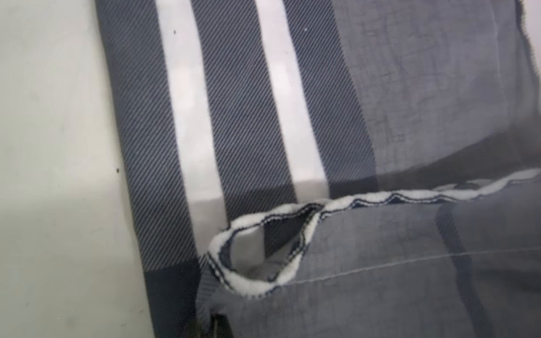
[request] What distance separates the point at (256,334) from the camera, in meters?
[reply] about 0.109 m
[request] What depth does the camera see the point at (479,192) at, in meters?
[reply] about 0.146 m
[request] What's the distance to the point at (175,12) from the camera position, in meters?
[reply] about 0.105 m
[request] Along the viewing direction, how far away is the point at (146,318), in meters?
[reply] about 0.095 m
